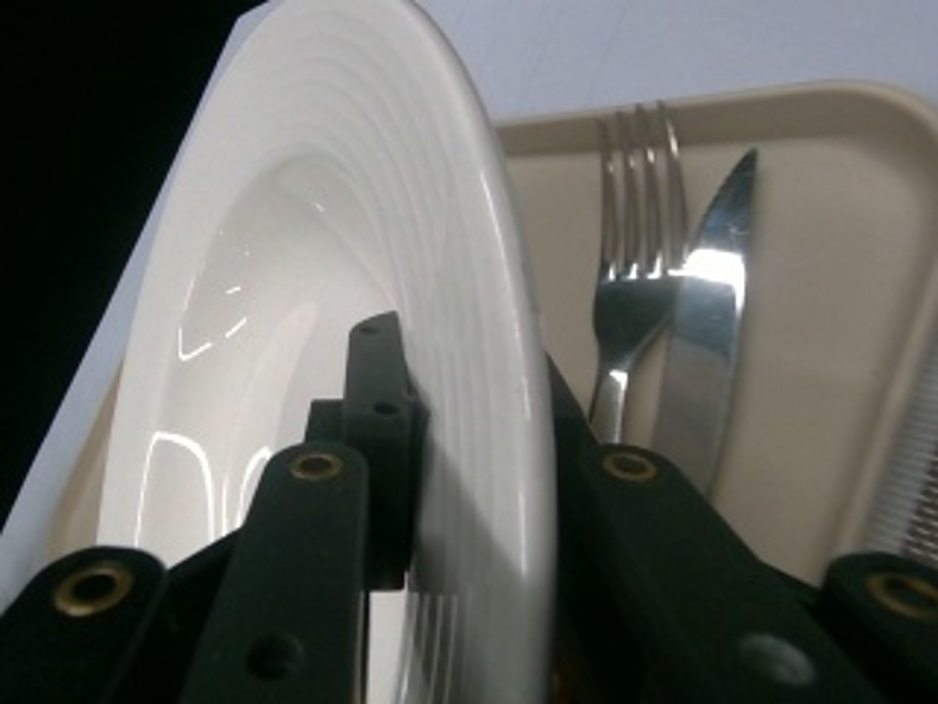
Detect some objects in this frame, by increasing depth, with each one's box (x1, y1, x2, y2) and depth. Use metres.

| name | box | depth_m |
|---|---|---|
| silver knife | [651, 150, 756, 493] | 0.145 |
| silver fork | [589, 103, 692, 443] | 0.168 |

